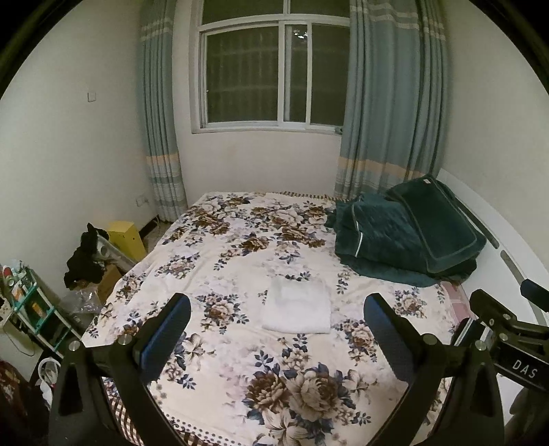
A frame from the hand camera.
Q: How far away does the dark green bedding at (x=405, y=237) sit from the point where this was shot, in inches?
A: 35.6 in
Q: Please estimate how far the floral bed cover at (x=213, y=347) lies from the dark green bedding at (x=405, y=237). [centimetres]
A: 98.3 cm
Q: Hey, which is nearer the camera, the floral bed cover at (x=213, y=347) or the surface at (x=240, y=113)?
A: the floral bed cover at (x=213, y=347)
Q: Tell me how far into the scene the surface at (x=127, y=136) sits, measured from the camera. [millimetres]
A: 1481 mm
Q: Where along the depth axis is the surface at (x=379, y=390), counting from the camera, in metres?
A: 0.499 m
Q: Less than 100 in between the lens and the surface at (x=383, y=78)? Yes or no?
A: yes
